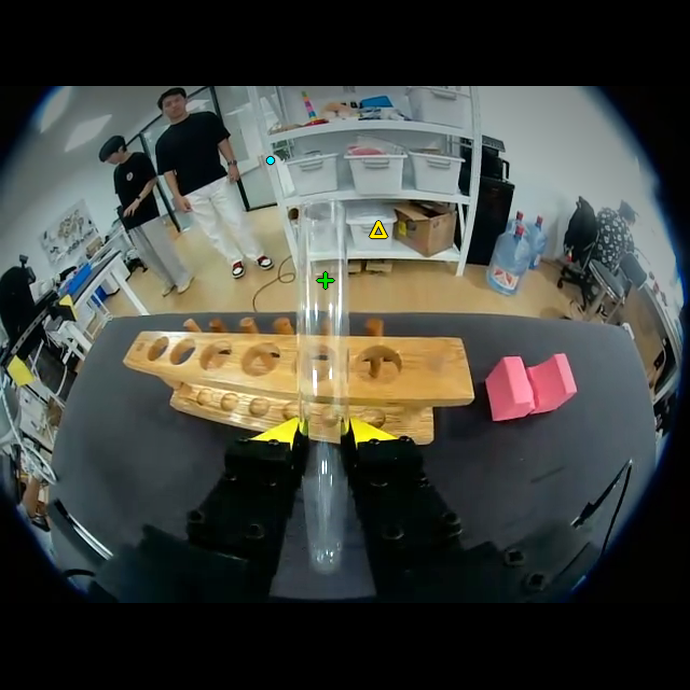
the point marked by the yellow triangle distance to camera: 1.24 m.
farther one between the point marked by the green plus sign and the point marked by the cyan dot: The point marked by the cyan dot.
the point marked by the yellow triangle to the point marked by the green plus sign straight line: 1.32 m.
